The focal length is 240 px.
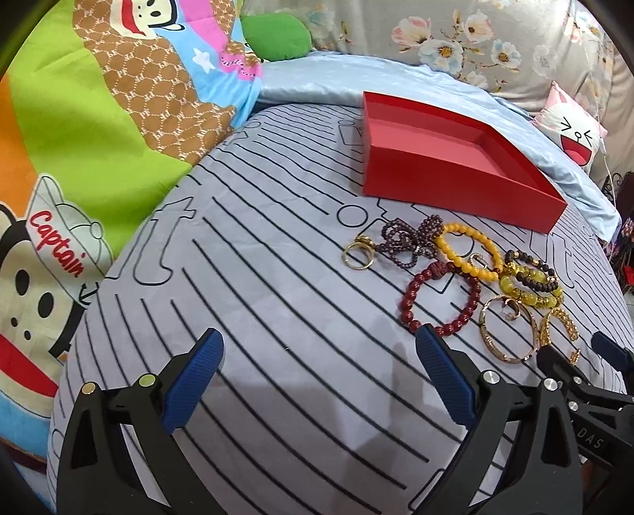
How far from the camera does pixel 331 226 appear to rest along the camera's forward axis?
18.3 centimetres

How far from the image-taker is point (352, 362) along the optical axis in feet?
0.39

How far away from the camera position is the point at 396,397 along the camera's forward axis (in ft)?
0.35

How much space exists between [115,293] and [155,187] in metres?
0.14

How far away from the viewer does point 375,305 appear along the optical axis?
143mm

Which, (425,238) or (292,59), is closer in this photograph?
(425,238)

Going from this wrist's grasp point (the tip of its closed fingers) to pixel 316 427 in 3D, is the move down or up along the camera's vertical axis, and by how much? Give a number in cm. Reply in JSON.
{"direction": "down", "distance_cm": 4.7}

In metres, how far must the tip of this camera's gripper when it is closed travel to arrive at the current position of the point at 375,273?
0.05

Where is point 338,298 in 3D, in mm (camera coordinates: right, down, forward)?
(13, 25, 145)

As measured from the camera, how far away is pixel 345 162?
24.8cm

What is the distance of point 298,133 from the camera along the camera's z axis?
0.970ft

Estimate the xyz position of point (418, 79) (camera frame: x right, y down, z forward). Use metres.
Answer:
(0.366, -0.643, 0.650)

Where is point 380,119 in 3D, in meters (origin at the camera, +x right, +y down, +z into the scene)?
(0.105, -0.228, 0.348)

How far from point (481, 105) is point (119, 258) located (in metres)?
0.96

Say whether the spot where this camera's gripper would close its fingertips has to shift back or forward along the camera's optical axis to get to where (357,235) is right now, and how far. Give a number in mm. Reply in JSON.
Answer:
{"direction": "forward", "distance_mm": 48}

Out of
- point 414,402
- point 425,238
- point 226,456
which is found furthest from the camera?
point 425,238

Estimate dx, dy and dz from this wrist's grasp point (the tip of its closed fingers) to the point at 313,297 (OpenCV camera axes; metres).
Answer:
(-0.002, -0.011, 0.014)

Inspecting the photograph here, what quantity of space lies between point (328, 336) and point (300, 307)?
24mm

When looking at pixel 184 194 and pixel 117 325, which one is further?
pixel 184 194

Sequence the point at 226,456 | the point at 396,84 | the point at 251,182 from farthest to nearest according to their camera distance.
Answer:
the point at 396,84 → the point at 251,182 → the point at 226,456

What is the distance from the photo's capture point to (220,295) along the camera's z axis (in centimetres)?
14.1

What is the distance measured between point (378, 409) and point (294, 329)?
6.3 cm

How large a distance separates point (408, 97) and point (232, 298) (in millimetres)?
488

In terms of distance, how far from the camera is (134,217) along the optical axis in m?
0.21

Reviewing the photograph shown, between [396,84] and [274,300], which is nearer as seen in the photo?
[274,300]

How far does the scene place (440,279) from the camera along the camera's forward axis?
156mm

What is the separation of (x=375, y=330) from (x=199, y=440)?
11.4 cm
